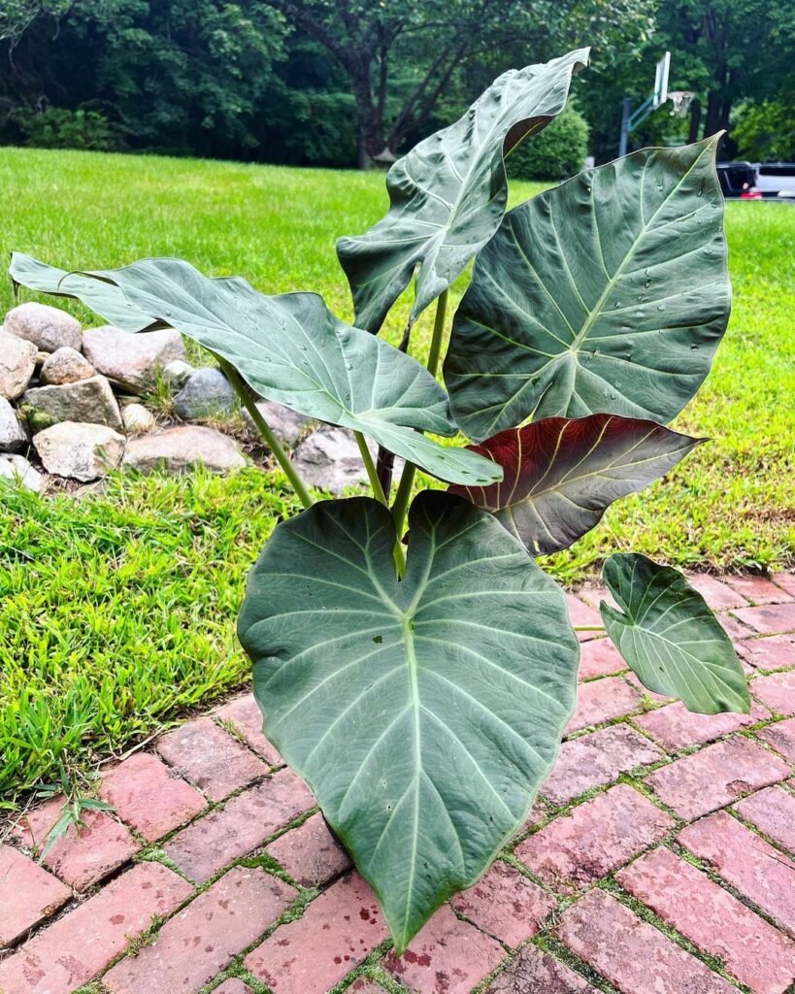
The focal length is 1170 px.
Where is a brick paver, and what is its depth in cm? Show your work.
Location: (211, 757)
Opposite edges: (163, 736), (255, 778)
Apparent span = sqrt((255 - 163)^2 + (778 - 736)^2) = 101 px
Real span: about 14.7 cm
Depth = focal length * real span / apparent span = 1170 * 14.7 / 101 = 170.3 cm
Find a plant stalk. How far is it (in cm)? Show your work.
Location: (265, 432)
Opposite edges: (214, 353), (309, 506)
Apparent span = sqrt((309 - 214)^2 + (506 - 353)^2) = 180 px
Real span: about 21.7 cm
Depth = focal length * real span / apparent span = 1170 * 21.7 / 180 = 141.1 cm
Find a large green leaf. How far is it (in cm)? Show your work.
Location: (281, 354)
Opposite edges: (15, 254), (500, 473)
Apparent span = sqrt((500 - 15)^2 + (473 - 254)^2) = 532 px
Real span: about 58.2 cm
Depth = focal length * real span / apparent span = 1170 * 58.2 / 532 = 128.0 cm
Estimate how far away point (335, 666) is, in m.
1.214
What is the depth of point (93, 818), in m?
1.568
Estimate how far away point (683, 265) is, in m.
1.409
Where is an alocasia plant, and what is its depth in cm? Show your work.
Location: (546, 460)
Opposite edges: (401, 947), (546, 64)
Apparent span = sqrt((546 - 401)^2 + (947 - 64)^2) = 895 px
Real span: about 102.1 cm
Depth = focal length * real span / apparent span = 1170 * 102.1 / 895 = 133.5 cm
